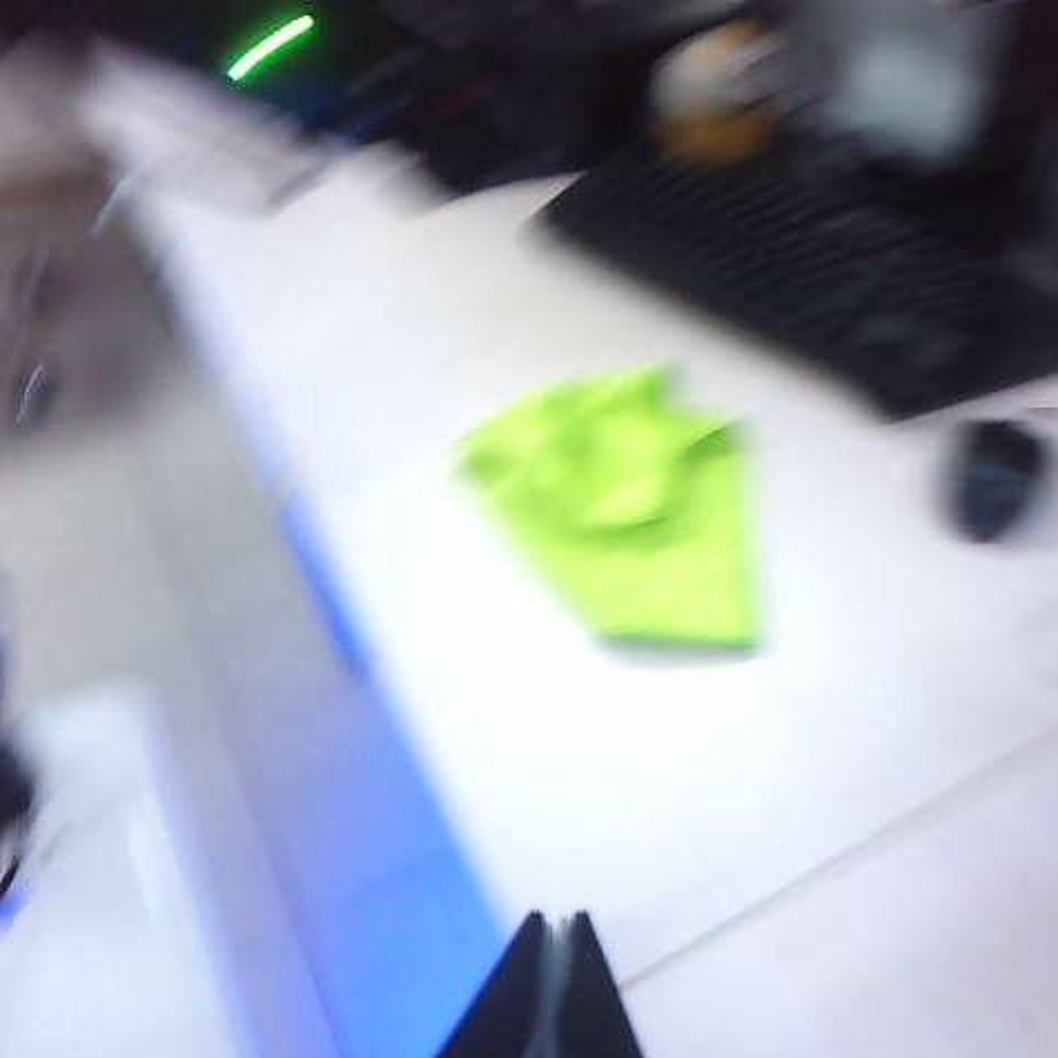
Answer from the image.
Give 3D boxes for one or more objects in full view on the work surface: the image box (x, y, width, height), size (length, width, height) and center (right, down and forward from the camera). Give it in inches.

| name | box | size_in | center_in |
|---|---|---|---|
| lime green cloth | [461, 365, 294, 281] | [8.6, 6.1, 1.4] | [2.9, -0.7, 24.3] |
| black computer mouse | [947, 421, 102, 122] | [3.2, 2.1, 1.4] | [11.4, -1.1, 23.8] |

